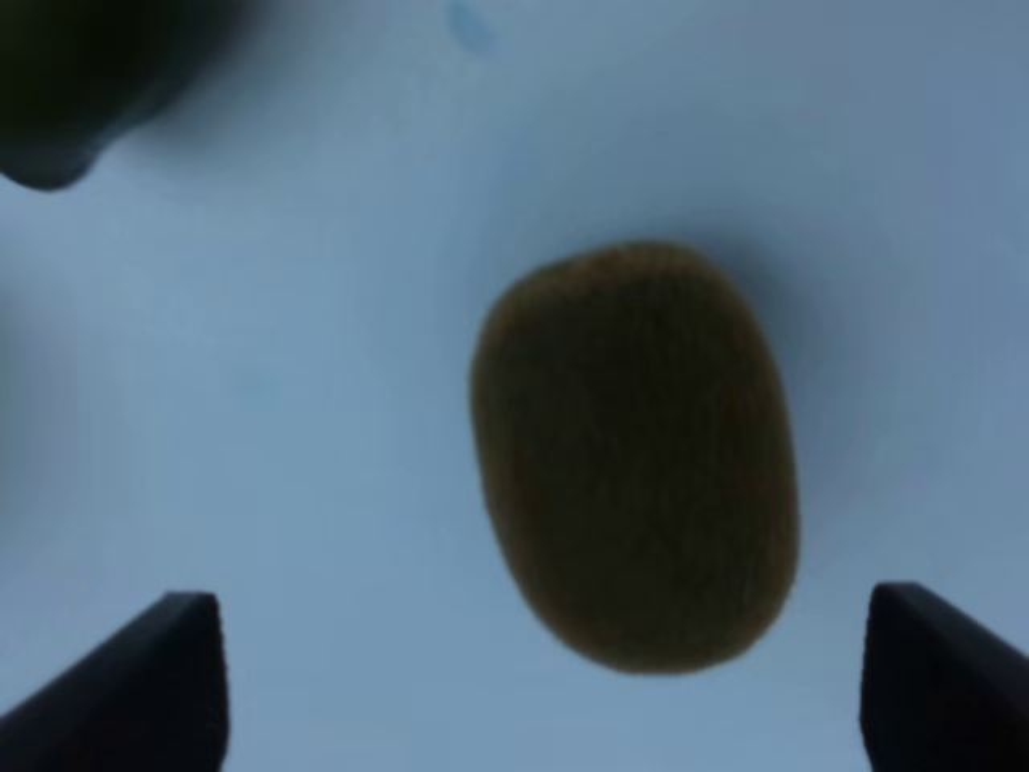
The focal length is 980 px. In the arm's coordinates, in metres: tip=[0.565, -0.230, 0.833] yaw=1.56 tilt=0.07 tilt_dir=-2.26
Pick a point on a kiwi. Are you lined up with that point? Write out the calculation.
Kiwi: at (637, 457)
Spot straight below the gripper: (541, 456)
Gap right in the image ≈ 0.016 m
Gap up in the image ≈ 0.001 m
Image right, in the arm's axes = (cos(yaw), sin(yaw)) = (cos(1.56), sin(1.56)) = (0.011, 1.000)
Image up, in the arm's axes = (-sin(yaw), cos(yaw)) = (-1.000, 0.011)
Move = gap right × image right + gap up × image up = 0.016 × (0.011, 1.000) + 0.001 × (-1.000, 0.011) = (-0.001, 0.016) m
New position = tip + move = (0.565, -0.230) + (-0.001, 0.016) = (0.564, -0.214) m
Length of the move = √((-0.001)² + 0.016²) = 0.016 m
Lined up (within 0.02 m)? 0.016 < 0.02, so yes
